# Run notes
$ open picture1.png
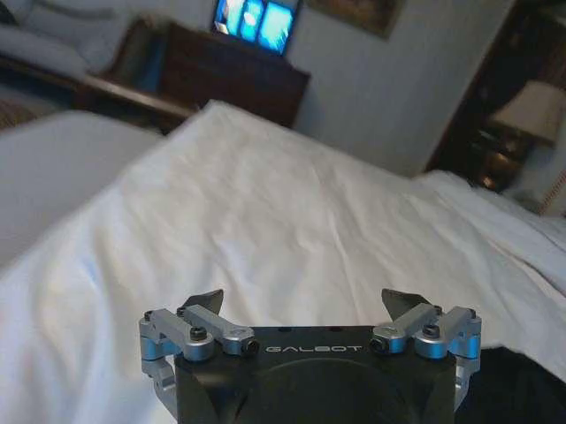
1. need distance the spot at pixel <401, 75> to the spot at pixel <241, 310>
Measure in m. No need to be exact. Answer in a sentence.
Going straight from the spot at pixel <401, 75> to the spot at pixel <241, 310> covers 3.5m.
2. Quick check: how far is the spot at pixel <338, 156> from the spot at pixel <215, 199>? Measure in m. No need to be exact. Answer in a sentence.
The vector from the spot at pixel <338, 156> to the spot at pixel <215, 199> has a length of 0.9m.
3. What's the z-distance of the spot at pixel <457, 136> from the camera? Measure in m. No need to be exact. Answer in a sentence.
The range from the camera to the spot at pixel <457, 136> is 3.4m.
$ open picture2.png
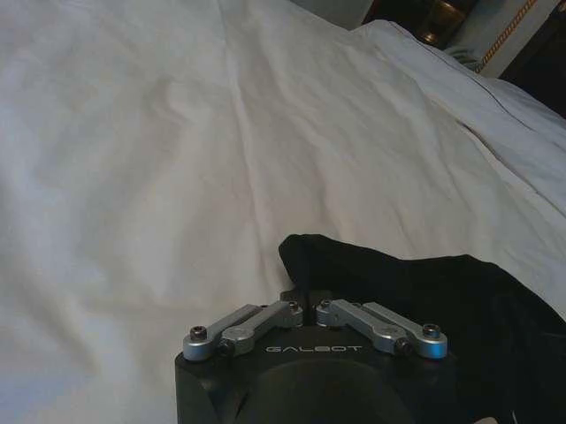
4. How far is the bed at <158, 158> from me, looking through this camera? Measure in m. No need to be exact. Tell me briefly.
The camera is separated from the bed at <158, 158> by 0.3m.
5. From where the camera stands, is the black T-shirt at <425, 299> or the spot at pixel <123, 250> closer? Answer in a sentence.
In the depth comparison of the black T-shirt at <425, 299> and the spot at pixel <123, 250>, the closer one is the spot at pixel <123, 250>.
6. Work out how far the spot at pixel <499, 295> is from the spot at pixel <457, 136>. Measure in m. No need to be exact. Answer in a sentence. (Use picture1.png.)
The Euclidean distance from the spot at pixel <499, 295> to the spot at pixel <457, 136> measures 3.1m.
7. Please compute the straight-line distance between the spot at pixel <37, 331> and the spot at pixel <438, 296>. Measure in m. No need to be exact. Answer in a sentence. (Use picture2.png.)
Taking depth into account, the spot at pixel <37, 331> and the spot at pixel <438, 296> are 0.3m apart.
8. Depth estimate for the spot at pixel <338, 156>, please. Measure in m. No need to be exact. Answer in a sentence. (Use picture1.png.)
In camera coordinates, the spot at pixel <338, 156> has a depth of 1.5m.
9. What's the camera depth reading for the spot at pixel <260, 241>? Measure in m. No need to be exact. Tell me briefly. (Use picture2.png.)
The spot at pixel <260, 241> is at a depth of 0.3m.
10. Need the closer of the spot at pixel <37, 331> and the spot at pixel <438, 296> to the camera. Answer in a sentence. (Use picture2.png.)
Between the spot at pixel <37, 331> and the spot at pixel <438, 296>, the one more in the foreground is the spot at pixel <37, 331>.
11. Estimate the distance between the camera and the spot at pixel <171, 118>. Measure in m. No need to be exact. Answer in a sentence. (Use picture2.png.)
From the lens, the spot at pixel <171, 118> is about 0.3m away.
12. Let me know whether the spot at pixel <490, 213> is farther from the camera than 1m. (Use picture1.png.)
Yes
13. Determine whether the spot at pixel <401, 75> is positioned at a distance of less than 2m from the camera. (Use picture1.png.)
No
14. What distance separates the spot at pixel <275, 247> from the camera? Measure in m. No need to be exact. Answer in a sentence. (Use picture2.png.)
Along the camera's viewing axis, the spot at pixel <275, 247> is 0.3m out.
